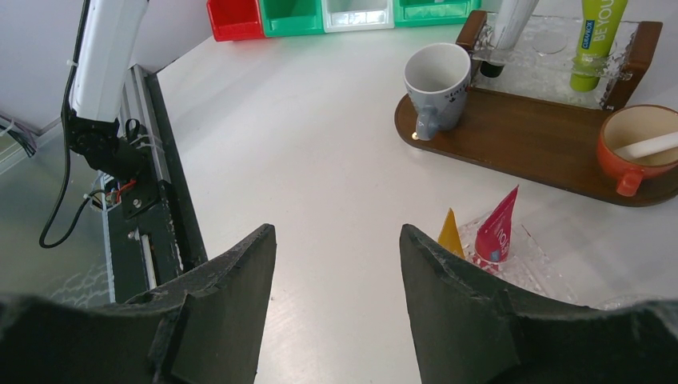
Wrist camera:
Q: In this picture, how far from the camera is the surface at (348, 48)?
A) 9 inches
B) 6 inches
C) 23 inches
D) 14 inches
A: C)
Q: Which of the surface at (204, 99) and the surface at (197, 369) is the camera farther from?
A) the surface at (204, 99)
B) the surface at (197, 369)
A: A)
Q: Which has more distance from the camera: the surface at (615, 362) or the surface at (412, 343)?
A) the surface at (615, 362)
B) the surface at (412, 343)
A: B)
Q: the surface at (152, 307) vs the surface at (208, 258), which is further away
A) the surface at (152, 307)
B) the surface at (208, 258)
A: B)
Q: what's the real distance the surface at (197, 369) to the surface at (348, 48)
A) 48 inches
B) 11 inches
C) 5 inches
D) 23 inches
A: D)
